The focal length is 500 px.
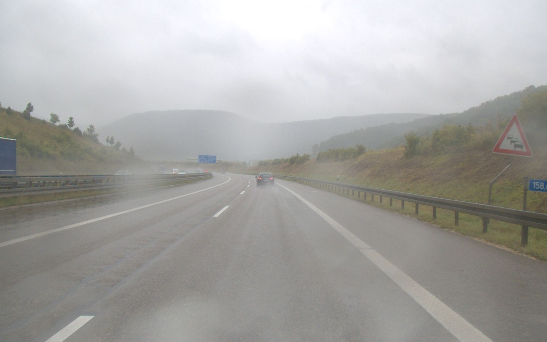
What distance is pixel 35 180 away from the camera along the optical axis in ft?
73.7

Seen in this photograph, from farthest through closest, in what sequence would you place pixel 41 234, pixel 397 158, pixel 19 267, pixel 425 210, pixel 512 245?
1. pixel 397 158
2. pixel 425 210
3. pixel 41 234
4. pixel 512 245
5. pixel 19 267

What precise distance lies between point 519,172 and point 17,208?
60.0 feet

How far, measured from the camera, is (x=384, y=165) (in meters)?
51.6

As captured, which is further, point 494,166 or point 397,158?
point 397,158

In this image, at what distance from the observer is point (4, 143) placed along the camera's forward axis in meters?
42.2

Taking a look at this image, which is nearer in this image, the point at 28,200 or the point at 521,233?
the point at 521,233

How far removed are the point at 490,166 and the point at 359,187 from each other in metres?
34.1

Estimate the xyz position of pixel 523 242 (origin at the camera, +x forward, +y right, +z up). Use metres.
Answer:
(11.05, 5.60, -1.54)

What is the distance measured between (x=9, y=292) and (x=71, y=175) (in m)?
26.2

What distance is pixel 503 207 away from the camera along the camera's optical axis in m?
11.5

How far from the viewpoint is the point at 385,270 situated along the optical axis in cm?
781

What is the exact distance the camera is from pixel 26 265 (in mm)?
8190

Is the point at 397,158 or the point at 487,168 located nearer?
the point at 487,168

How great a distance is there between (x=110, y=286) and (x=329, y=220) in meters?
10.2

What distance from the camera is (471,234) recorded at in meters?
11.2

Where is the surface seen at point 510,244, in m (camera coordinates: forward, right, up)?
(10.82, 5.21, -1.54)

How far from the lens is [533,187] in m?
10.9

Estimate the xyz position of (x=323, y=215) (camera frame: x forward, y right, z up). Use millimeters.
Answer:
(18029, 1818, -1524)

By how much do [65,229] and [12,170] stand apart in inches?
1354

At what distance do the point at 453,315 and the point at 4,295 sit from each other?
537 centimetres

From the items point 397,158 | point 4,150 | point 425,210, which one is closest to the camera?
point 425,210

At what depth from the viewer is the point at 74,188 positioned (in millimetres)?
26379
